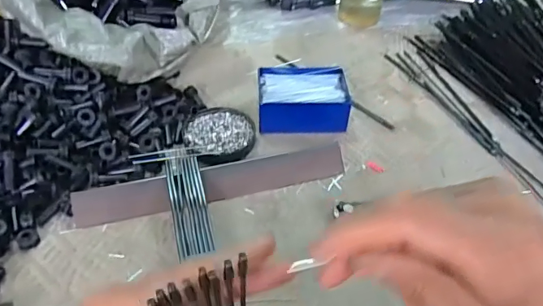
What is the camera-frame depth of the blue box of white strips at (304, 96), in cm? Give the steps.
Edges: (258, 100), (351, 100)
Physical span across the line of sight ≈ 11.5 cm
Span in the image = 351 - 258 = 93 px
Focal length ≈ 460 px
Depth = focal length * physical span / span in the image = 460 * 11.5 / 93 = 56.9 cm
